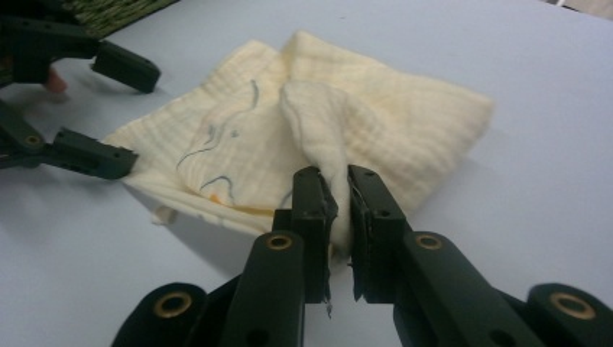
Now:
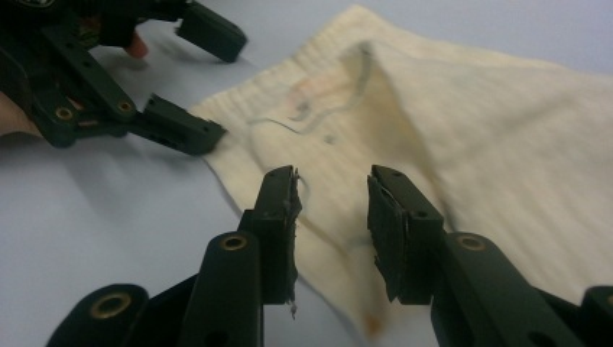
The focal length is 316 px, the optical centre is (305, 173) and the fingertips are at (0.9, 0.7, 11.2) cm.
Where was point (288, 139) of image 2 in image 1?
[199, 159]
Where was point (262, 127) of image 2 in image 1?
[173, 150]
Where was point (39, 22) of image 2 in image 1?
out of view
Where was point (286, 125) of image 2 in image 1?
[196, 146]
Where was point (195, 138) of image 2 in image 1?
[108, 163]
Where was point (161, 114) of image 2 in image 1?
[70, 145]
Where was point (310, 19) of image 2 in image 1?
[216, 52]
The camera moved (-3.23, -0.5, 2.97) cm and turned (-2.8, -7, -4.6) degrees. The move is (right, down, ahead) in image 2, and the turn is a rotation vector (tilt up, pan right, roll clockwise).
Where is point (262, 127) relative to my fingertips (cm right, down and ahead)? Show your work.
Same point in image 1: (173, 150)
Lens distortion: small
Corrected for the turn = (173, 150) rotated by (2.8, 7, 4.6) degrees = (218, 127)
Shift in x = 218 - 262 = -44 px
Pixels from centre = 218 - 305 = -87 px
Depth = (focal length * move right - pixels from centre * move ahead) / shift = (316 * (-3.23) - (-87) * 2.97) / (-44) = (-1020.68 - (-258.39)) / (-44) = -762.29 / (-44) = 17.3 cm
Right of the camera = (x - centre x) * depth / focal length = (262 - 305) * 17.3 / 316 = -2.4 cm
Down from the camera = (y - centre y) * depth / focal length = (127 - 173) * 17.3 / 316 = -2.5 cm
Offset = (right, down, depth) - fingertips = (-2.4, -2.5, 17.3) - (0.9, 0.7, 11.2) = (-3.3, -3.2, 6.1) cm
Would the fingertips close on that exact spot? no
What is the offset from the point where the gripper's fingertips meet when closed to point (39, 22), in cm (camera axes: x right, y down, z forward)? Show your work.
Same point in image 1: out of view, so can't triangulate
Depth: about 13.2 cm
Right of the camera = (x - centre x) * depth / focal length = (39 - 305) * 13.2 / 316 = -11.1 cm
Down from the camera = (y - centre y) * depth / focal length = (22 - 173) * 13.2 / 316 = -6.3 cm
Offset = (right, down, depth) - fingertips = (-11.1, -6.3, 13.2) - (0.9, 0.7, 11.2) = (-12.0, -7.0, 2.0) cm
Would the fingertips close on that exact spot? no
